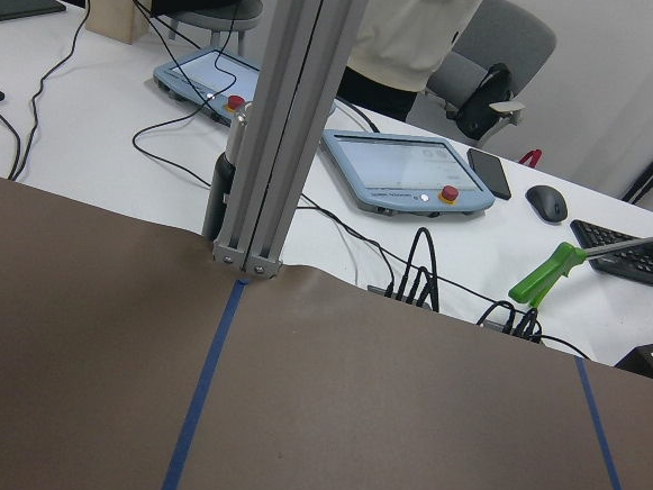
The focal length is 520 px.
Q: What distance separates the surface at (325, 456) from the camera? Give it in centimeters. Digits only.
A: 40.9
Q: Quick sanity check: the surface at (409, 235) more than 200 cm out from the camera? (yes/no)
A: No.
Q: Does the camera see the surface at (29, 445) from a shorter distance than the surface at (11, 23)? (yes/no)
A: Yes.
Q: closer one? the surface at (74, 78) / the surface at (65, 234)
A: surface at (65, 234)
